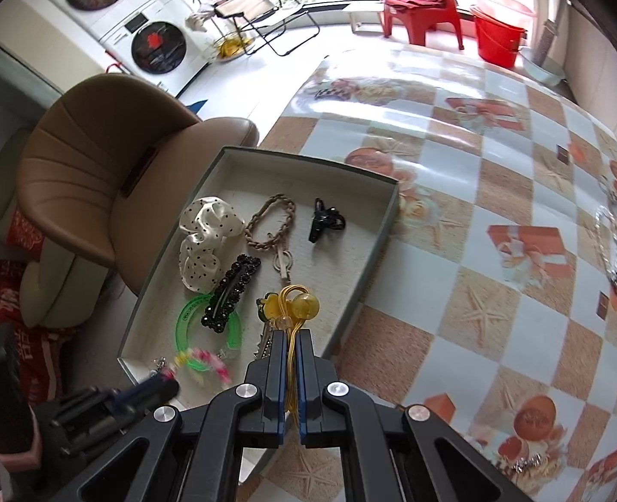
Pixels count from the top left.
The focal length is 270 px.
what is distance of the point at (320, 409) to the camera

Roughly 0.065 metres from the viewpoint.

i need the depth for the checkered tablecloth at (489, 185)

Its depth is about 0.216 metres.

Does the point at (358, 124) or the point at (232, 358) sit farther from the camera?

That would be the point at (358, 124).

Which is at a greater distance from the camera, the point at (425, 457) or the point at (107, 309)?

The point at (107, 309) is deeper.

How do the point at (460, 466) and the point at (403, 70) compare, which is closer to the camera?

The point at (460, 466) sits closer.

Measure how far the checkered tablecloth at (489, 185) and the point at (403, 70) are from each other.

Straight line: 0.213 metres.

